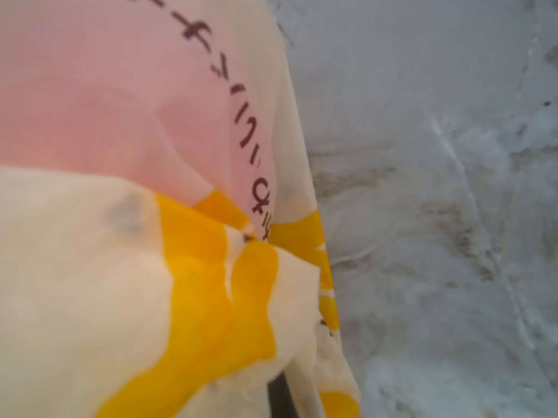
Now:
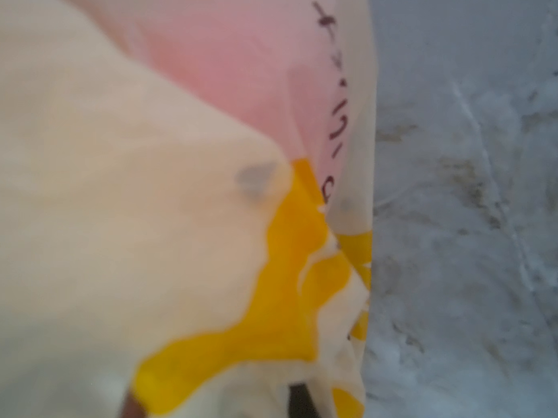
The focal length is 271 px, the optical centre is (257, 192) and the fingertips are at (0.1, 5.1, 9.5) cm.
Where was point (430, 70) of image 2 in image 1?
[406, 107]
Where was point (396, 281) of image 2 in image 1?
[381, 341]
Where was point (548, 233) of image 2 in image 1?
[547, 283]
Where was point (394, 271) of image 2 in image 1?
[378, 330]
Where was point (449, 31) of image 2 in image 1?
[425, 62]
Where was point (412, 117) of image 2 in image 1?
[389, 159]
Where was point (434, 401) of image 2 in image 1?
out of view
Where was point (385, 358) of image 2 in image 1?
out of view
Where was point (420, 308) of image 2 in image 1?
[409, 369]
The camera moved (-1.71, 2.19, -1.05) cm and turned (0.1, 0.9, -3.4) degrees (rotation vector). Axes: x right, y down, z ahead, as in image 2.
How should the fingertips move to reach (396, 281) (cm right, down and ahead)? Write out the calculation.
In image 1: (381, 341)
Lens distortion: small
Without the rotation = (381, 341) rotated by (-0.1, -0.9, 3.4) degrees = (367, 348)
Parallax in y = 348 − 281 = 67 px
Pixels from centre = 348 − 192 = 156 px
Depth = (focal length × move down − pixels from centre × move ahead) / parallax = (271 × 2.19 − 156 × (-1.05)) / 67 = (593.49 − (-163.8)) / 67 = 757.29 / 67 = 11.3 cm
Right of the camera ≈ 5.8 cm
Down from the camera ≈ 3.5 cm
From the fingertips = (right, down, depth) − fingertips = (5.8, 3.5, 11.3) − (0.1, 5.1, 9.5) = (5.7, -1.6, 1.8) cm
Between the fingers? no
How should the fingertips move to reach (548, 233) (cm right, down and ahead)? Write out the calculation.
In image 1: (547, 283)
Lens distortion: small
Without the rotation = (547, 283) rotated by (-0.1, -0.9, 3.4) degrees = (532, 299)
Parallax in y = 299 − 233 = 66 px
Pixels from centre = 299 − 192 = 107 px
Depth = (focal length × move down − pixels from centre × move ahead) / parallax = (271 × 2.19 − 107 × (-1.05)) / 66 = (593.49 − (-112.35)) / 66 = 705.84 / 66 = 10.7 cm
Right of the camera = (x − centre x) × depth / focal length = (548 − 257) × 10.7 / 271 = 11.5 cm
Down from the camera = (y − centre y) × depth / focal length = (233 − 192) × 10.7 / 271 = 1.6 cm
From the fingertips = (right, down, depth) − fingertips = (11.5, 1.6, 10.7) − (0.1, 5.1, 9.5) = (11.4, -3.5, 1.2) cm
Between the fingers? no
